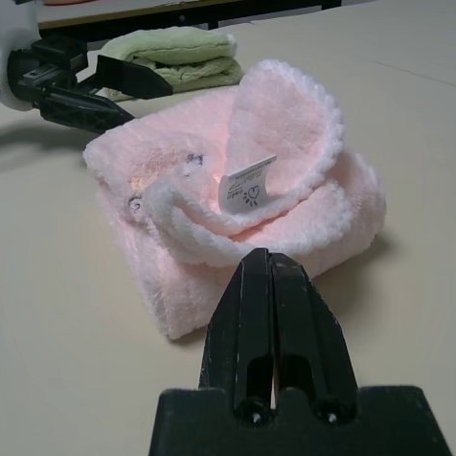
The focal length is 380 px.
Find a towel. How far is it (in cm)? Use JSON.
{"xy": [160, 165], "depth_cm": 21.8}
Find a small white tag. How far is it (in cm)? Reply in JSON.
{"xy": [243, 193], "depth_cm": 17.3}
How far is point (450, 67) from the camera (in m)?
0.487
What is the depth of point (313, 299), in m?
0.097
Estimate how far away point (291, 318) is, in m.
0.089
